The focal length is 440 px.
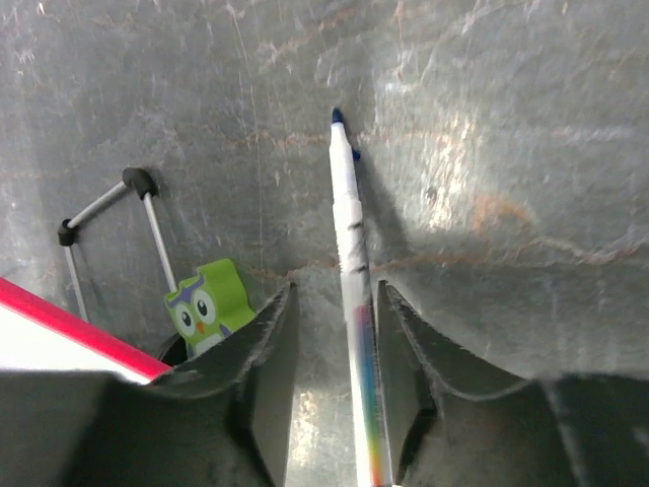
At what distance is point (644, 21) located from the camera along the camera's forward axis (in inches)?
3.80

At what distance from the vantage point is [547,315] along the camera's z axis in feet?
0.41

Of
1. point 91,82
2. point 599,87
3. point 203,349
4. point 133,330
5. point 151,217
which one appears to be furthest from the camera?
point 133,330

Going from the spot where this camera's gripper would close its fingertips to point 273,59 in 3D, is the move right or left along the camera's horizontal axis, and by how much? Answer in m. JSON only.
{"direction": "left", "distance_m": 0.025}

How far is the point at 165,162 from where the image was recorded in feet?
0.80

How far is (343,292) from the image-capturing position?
0.529 feet

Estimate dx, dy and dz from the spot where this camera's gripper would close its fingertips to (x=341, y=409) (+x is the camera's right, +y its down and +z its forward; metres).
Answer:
(0.002, 0.056, 0.045)

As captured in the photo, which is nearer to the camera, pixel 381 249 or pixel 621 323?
pixel 621 323

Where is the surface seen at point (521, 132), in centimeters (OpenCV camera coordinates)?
(5.5, -3.1, 11.9)

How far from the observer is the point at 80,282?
372mm

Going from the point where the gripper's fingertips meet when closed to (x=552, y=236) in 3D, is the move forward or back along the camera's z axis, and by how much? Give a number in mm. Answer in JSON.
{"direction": "back", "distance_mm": 29}

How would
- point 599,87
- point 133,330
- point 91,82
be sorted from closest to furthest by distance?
point 599,87, point 91,82, point 133,330

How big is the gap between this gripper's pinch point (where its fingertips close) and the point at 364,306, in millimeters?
14

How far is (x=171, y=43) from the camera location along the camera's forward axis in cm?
21.5

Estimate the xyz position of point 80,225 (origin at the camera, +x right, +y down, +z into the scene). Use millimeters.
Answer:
(-187, -13, 344)

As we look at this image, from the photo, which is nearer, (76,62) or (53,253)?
(76,62)

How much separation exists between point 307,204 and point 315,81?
4.7 centimetres

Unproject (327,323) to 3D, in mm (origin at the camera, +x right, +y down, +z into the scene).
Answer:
(1, 34, 188)

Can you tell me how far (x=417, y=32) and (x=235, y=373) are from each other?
11.2 centimetres

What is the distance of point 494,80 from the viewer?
0.12 m

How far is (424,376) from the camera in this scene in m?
0.07

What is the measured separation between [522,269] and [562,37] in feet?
0.21

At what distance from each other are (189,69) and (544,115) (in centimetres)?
16.4

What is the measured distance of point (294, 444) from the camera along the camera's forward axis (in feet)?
0.73

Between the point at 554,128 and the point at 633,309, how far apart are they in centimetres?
5.2

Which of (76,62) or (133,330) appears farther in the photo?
(133,330)

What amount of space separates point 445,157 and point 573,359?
7.1 centimetres
